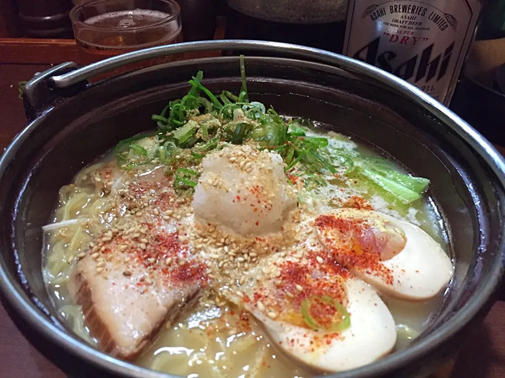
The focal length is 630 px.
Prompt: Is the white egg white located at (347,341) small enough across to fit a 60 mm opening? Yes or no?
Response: yes

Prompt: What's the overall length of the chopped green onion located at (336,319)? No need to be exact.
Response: 19 mm

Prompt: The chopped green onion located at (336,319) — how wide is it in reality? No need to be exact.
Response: 13 mm

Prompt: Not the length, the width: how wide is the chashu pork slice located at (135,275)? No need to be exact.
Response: 48 mm

